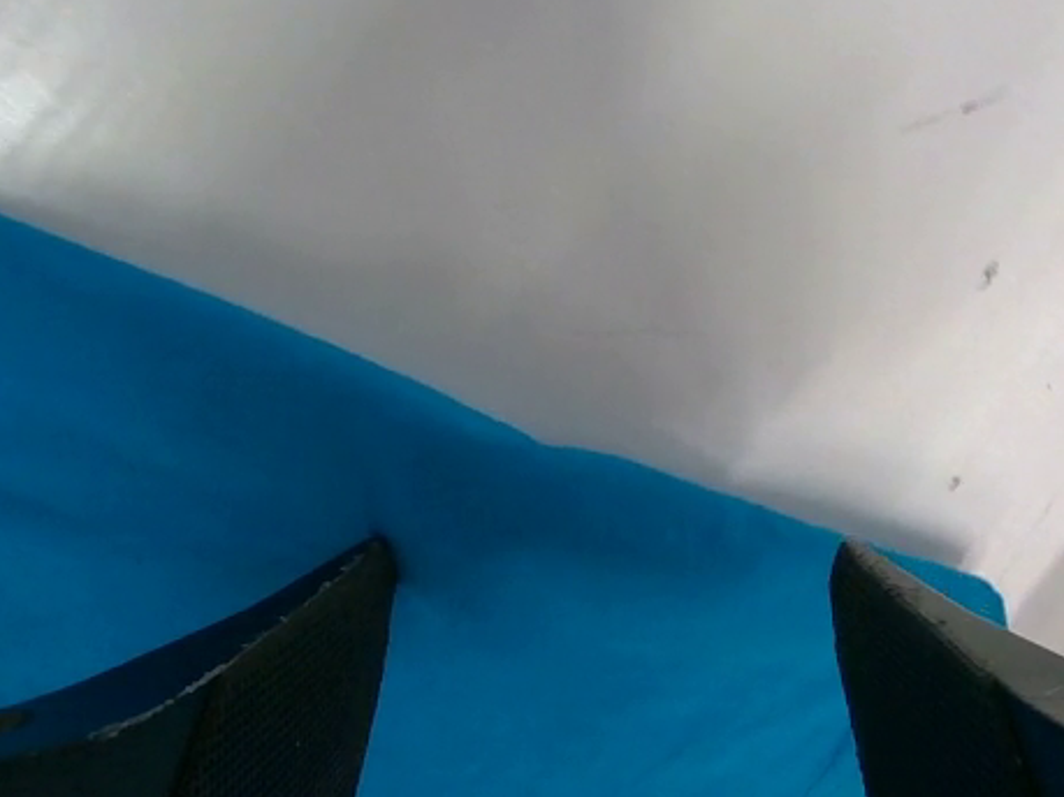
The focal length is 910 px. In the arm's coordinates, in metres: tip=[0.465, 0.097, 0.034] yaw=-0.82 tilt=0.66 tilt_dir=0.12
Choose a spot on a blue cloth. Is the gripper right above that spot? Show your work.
Blue cloth: at (219, 540)
Spot straight below the gripper: (577, 516)
Offset right in the picture ~ -0.059 m
Offset up in the picture ~ 0.007 m (measured parallel to the ground, though from here the point appears below the landing spot)
Picture right, in the arm's axes = (cos(yaw), sin(yaw)) = (cos(-0.82), sin(-0.82)) = (0.682, -0.731)
Picture up, in the arm's axes = (-sin(yaw), cos(yaw)) = (0.731, 0.682)
Move = offset right * picture right + offset up * picture up = -0.059 * (0.682, -0.731) + 0.007 * (0.731, 0.682) = (-0.035, 0.048) m
Target = tip + move = (0.465, 0.097) + (-0.035, 0.048) = (0.430, 0.145) m
Length of the move = sqrt((-0.035)**2 + 0.048**2) = 0.059 m
Lined up (within 0.02 m)? 0.059 >= 0.02, so no
